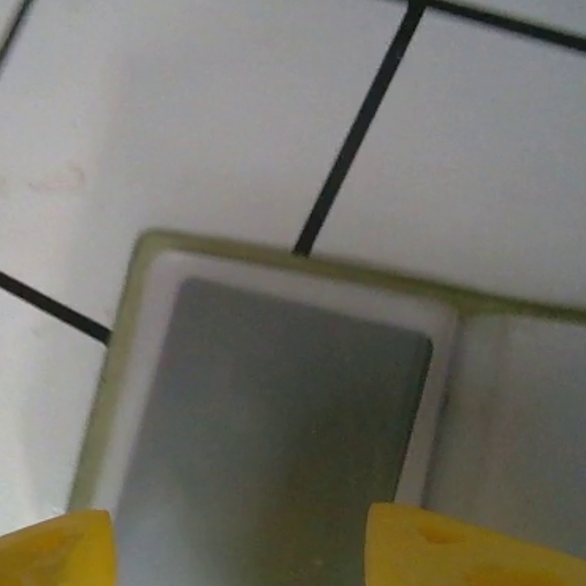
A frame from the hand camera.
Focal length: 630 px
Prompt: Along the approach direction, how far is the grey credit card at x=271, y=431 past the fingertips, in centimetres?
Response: 3.4 cm in the pointing direction.

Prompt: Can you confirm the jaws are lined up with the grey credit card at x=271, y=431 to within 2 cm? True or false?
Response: True

